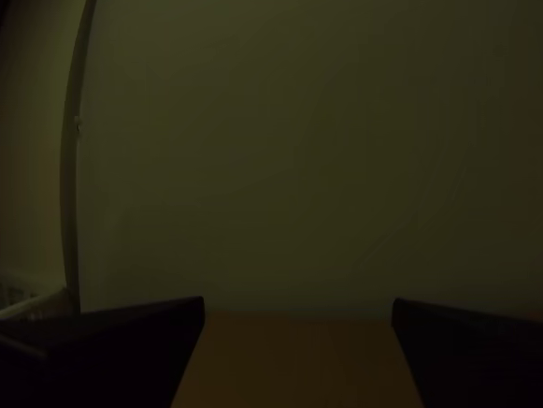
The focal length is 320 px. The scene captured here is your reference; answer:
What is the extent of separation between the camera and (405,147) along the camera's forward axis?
0.544 m

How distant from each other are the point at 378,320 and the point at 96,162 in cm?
67.9

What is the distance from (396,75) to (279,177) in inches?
11.58

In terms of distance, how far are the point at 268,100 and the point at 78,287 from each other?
637mm

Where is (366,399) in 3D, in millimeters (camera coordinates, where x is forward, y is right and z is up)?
(300, 102, -216)

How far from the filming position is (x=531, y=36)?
0.475 m

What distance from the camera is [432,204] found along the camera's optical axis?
54.0 cm

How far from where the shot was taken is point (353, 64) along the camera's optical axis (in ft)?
1.815

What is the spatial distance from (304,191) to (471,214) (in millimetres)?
323

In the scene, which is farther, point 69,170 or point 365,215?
point 69,170

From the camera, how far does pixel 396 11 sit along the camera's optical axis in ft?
1.746

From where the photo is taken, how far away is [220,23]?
23.45 inches

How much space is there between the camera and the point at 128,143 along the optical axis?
0.640 meters

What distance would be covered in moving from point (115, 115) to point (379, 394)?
28.09 inches

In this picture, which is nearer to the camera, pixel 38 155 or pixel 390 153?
pixel 390 153

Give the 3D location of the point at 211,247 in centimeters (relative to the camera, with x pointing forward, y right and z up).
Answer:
(61.5, -11.6, -8.3)

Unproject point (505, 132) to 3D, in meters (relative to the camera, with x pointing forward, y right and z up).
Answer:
(0.505, 0.454, 0.150)

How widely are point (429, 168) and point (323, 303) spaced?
0.320 metres

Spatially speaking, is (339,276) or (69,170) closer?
(339,276)

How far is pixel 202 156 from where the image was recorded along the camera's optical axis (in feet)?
2.001

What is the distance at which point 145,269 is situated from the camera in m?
0.644
